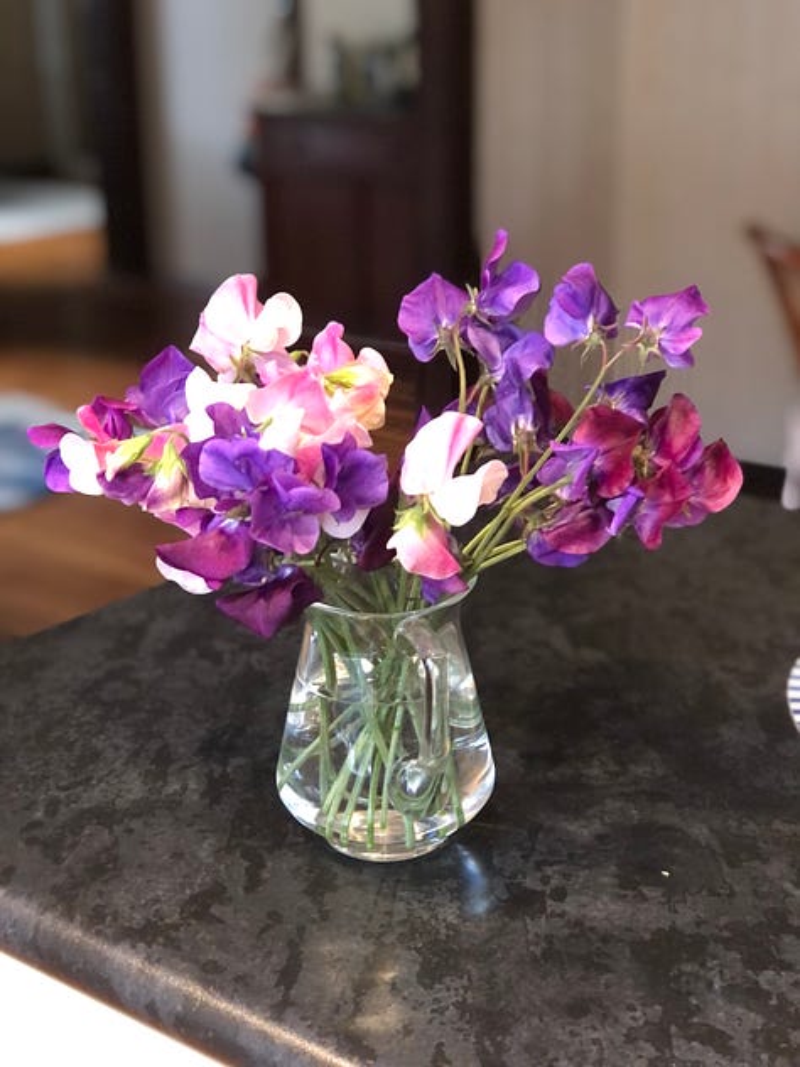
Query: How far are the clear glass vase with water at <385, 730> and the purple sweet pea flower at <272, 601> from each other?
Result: 8.8 cm
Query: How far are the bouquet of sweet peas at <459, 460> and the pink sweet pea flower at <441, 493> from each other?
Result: 3.5 cm
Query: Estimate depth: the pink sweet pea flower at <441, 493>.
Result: 74.9 cm
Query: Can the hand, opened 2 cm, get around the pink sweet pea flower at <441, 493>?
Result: no
